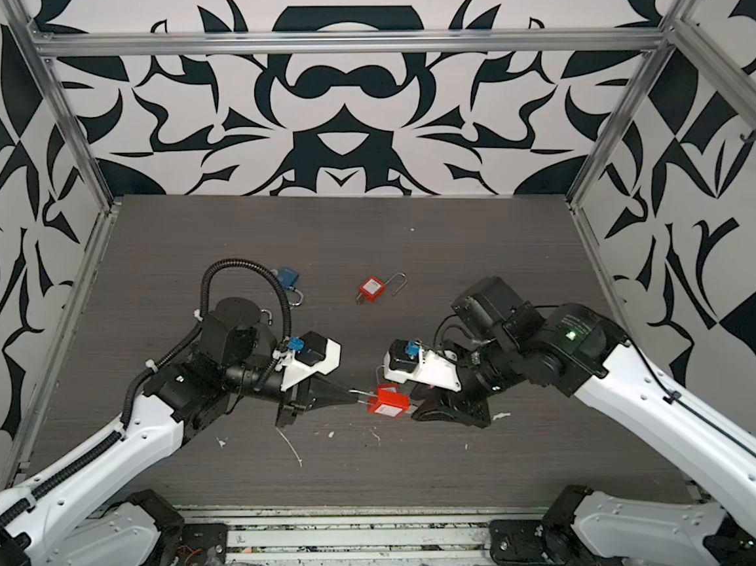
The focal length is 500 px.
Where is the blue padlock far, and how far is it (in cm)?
(286, 277), 107.8 cm
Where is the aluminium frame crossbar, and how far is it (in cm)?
(641, 43), 98.1 cm
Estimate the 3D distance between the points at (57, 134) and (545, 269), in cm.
112.5
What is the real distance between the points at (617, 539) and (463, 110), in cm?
83.8
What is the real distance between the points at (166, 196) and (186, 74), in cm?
35.5
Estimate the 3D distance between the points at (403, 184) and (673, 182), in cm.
56.7
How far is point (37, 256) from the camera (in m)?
1.010
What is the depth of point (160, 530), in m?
0.640
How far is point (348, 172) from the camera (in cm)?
123.1
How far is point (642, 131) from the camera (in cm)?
106.5
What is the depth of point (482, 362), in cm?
59.1
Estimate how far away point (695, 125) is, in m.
0.908
